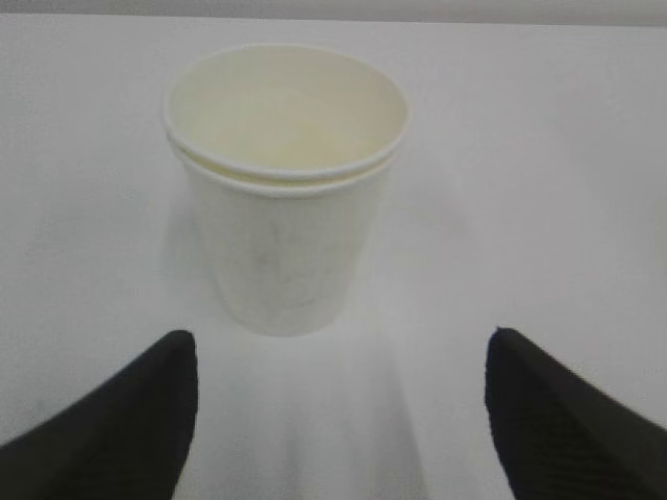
(1) At what distance from the camera does point [300, 145] appear, in cm?
Solution: roughly 18.0 cm
(2) Under 56 cm from the camera, point [593, 229]?
Solution: yes
(3) Point [101, 188] closer than point [400, 455]?
Solution: no
(4) Depth estimate for point [318, 311], please. Measure in cm.
Solution: roughly 17.8 cm
